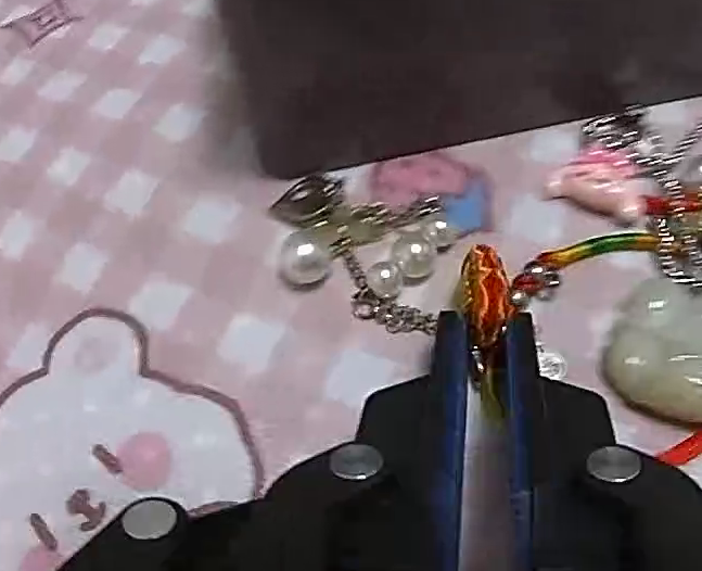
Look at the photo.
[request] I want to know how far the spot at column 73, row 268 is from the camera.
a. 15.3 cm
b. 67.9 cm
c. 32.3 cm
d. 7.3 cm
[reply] a. 15.3 cm
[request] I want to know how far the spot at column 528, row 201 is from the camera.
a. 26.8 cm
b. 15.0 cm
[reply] b. 15.0 cm
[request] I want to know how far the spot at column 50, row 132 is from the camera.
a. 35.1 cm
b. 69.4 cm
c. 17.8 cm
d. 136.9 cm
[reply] c. 17.8 cm
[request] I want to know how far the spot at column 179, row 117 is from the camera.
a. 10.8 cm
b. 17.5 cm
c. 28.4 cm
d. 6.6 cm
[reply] b. 17.5 cm
